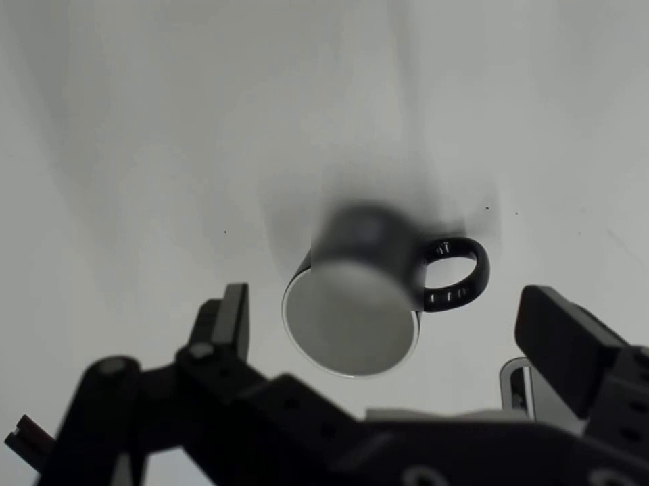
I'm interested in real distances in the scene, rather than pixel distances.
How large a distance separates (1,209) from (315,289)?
352 mm

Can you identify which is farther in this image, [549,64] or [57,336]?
[57,336]

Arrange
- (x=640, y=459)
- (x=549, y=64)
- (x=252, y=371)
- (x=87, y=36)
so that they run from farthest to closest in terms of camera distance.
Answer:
(x=87, y=36)
(x=549, y=64)
(x=252, y=371)
(x=640, y=459)

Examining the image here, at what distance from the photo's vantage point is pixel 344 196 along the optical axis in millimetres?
371

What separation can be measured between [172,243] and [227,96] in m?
0.141

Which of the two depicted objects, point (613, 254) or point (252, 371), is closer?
point (252, 371)

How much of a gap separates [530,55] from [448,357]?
0.229m

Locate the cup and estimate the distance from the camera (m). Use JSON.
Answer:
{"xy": [349, 327], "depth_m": 0.311}

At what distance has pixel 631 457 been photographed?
8.2cm

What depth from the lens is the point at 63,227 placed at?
0.451m

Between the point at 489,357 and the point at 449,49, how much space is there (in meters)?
0.232

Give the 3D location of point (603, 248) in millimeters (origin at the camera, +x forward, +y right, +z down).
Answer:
(343, 184, 4)

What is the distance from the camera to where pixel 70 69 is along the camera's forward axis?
0.382 meters

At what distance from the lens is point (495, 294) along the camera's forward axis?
37.5 cm

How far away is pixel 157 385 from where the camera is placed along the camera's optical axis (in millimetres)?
109

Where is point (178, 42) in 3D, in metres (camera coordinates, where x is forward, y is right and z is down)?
(0.352, -0.105, -0.145)

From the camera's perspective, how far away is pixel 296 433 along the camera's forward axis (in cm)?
8.4

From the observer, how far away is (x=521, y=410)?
41.2 centimetres
